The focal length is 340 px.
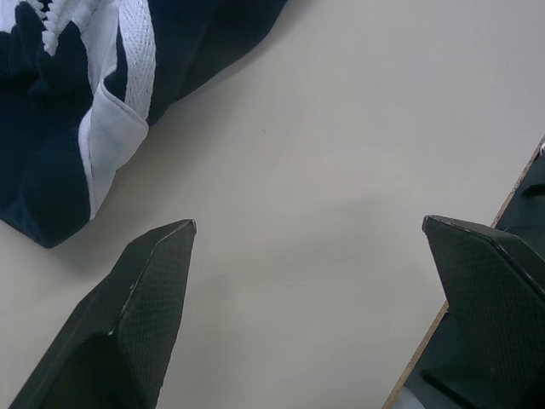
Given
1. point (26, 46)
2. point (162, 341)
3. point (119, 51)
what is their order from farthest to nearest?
point (26, 46)
point (119, 51)
point (162, 341)

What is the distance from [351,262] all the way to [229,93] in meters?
0.095

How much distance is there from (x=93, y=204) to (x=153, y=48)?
5.7 cm

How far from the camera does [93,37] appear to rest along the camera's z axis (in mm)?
137

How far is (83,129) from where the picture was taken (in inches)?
4.45

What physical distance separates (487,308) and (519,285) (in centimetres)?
1.2

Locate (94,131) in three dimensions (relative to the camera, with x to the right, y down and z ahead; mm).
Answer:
(-59, -25, 111)

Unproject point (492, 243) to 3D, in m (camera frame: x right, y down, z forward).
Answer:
(0.048, 0.008, 0.072)

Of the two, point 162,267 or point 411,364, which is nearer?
point 162,267

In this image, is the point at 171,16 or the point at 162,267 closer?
the point at 162,267

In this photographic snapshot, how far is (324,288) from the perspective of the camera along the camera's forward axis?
4.74 inches

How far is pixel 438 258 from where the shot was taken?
0.094 metres

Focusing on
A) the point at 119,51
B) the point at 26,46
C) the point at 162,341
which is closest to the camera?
the point at 162,341

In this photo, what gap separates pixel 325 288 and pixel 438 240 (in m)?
0.043

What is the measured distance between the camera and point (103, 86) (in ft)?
0.351

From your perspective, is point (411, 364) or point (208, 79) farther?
point (208, 79)

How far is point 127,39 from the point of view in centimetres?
10.5

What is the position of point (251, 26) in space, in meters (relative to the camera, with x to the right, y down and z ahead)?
(-0.009, -0.078, 0.146)

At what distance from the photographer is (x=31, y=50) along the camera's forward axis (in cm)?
13.6

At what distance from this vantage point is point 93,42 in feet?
0.450

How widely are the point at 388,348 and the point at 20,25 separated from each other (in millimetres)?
191

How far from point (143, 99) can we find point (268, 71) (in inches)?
2.69

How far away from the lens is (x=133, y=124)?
114mm
